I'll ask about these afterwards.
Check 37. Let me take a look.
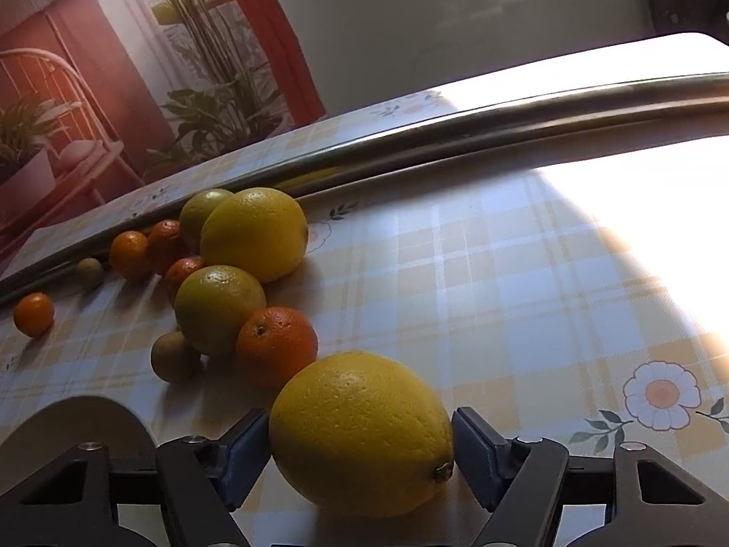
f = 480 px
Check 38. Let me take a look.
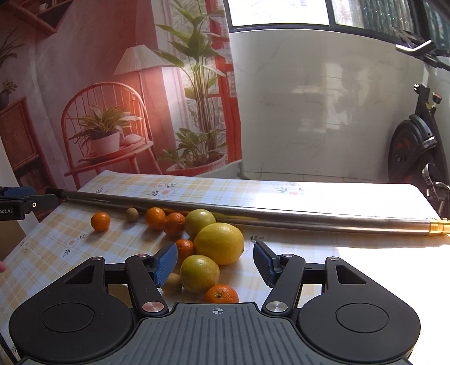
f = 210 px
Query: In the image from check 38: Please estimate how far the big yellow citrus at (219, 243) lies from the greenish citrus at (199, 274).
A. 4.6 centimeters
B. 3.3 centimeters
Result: A
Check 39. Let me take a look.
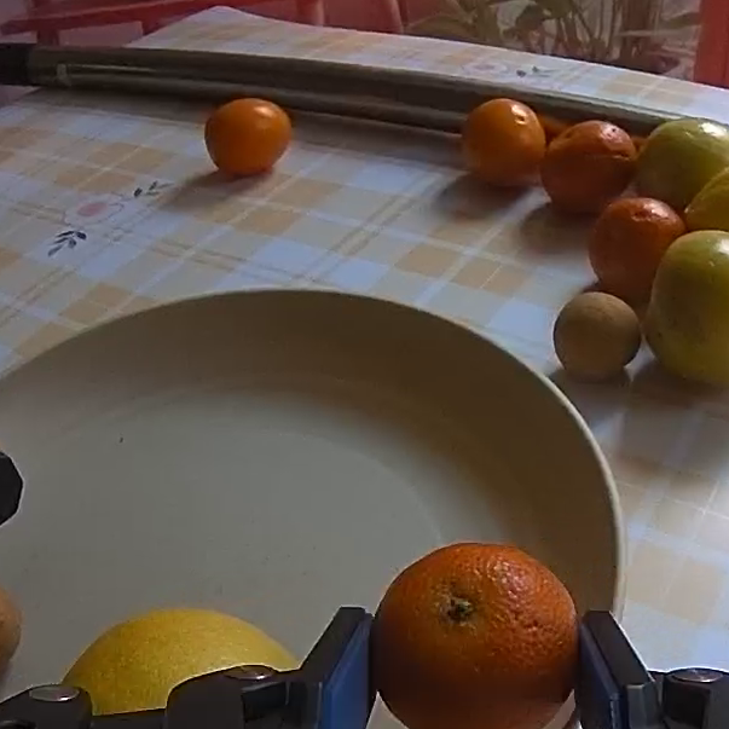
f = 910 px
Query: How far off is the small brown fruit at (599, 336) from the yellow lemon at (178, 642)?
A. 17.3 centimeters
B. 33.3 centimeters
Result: A
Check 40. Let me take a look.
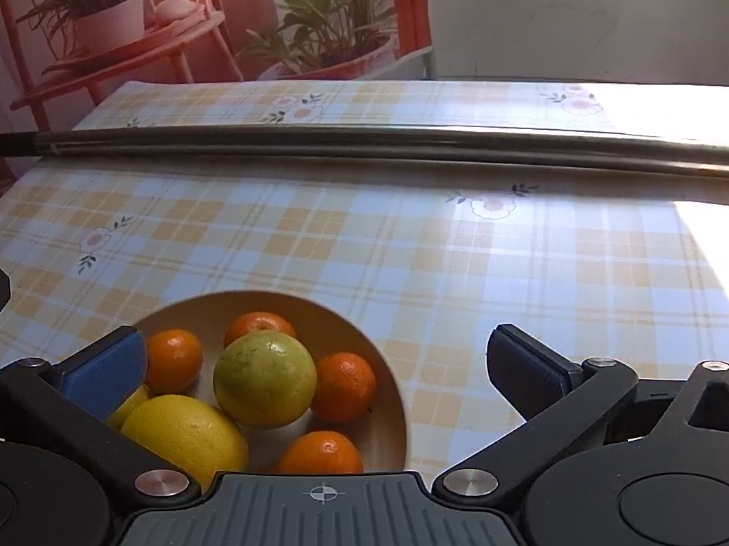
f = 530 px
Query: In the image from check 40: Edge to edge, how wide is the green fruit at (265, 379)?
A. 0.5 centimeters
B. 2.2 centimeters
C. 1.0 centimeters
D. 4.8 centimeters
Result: D
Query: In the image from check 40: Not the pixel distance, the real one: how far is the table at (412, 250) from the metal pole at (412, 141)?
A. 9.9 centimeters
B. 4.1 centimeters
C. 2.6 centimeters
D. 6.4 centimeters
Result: A
